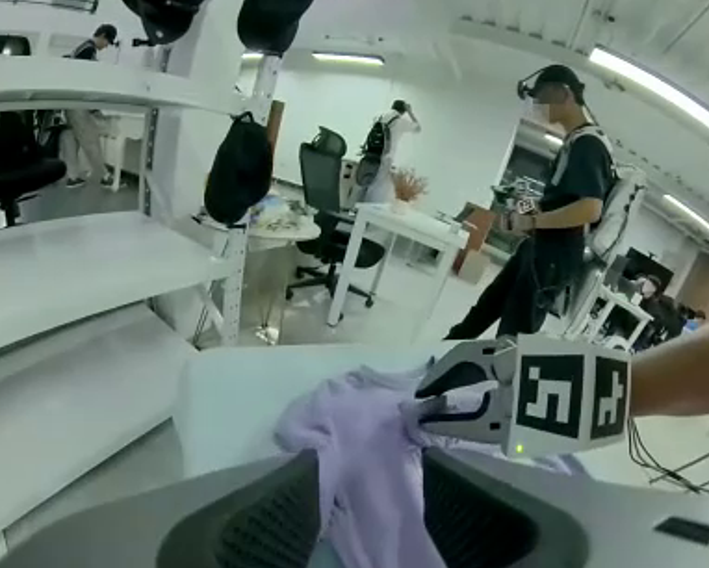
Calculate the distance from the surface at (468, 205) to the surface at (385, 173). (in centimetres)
121.0 centimetres

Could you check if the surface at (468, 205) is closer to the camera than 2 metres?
no

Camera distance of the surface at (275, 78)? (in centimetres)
61.0 centimetres

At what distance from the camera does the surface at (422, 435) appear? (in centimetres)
29.7 centimetres

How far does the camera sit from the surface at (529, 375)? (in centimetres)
16.6 centimetres

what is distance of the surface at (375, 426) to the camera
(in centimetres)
31.9 centimetres

